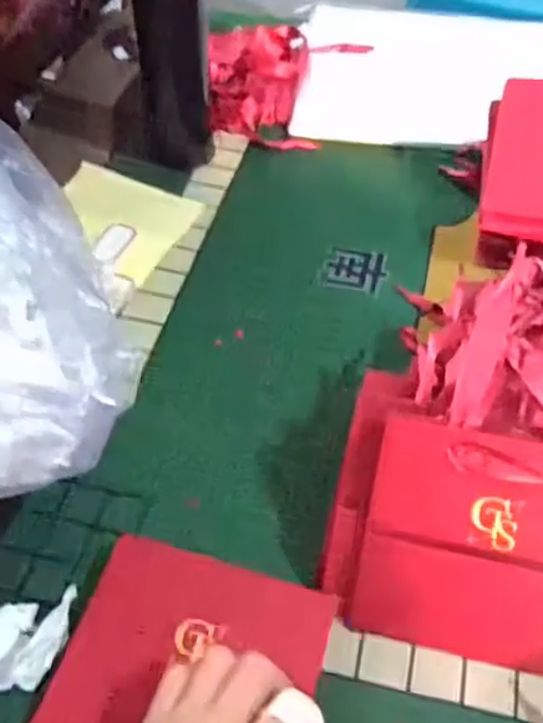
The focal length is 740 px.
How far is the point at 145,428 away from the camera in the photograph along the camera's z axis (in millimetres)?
539

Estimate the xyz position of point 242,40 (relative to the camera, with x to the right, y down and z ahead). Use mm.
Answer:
(-33, -357, 851)

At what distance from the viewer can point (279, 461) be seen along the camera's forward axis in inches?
21.19

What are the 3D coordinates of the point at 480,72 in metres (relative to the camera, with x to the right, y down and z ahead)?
(0.228, -0.314, 0.827)

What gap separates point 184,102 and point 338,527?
440 mm

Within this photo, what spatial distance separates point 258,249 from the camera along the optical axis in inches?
26.35

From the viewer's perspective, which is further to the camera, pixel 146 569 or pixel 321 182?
pixel 321 182

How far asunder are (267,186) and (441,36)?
32.5cm

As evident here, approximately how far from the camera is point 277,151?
751mm

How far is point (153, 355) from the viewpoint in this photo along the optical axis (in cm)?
58.2

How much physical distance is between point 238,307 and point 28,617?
0.960 ft

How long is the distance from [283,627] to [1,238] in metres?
0.30

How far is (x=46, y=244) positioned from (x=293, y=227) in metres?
0.26

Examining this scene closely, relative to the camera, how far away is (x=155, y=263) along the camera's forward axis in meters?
0.65

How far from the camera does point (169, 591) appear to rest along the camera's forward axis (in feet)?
1.43

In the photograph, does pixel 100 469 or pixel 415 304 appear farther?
pixel 415 304

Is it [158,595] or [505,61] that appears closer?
[158,595]

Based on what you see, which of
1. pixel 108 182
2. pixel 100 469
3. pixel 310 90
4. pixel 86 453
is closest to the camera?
pixel 86 453

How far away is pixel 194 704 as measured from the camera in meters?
0.35

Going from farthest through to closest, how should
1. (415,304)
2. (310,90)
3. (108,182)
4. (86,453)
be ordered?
(310,90) → (108,182) → (415,304) → (86,453)

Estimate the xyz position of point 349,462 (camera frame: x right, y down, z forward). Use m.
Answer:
(0.047, 0.061, 0.449)

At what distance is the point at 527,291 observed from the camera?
557mm

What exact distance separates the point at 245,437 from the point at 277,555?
3.73 inches
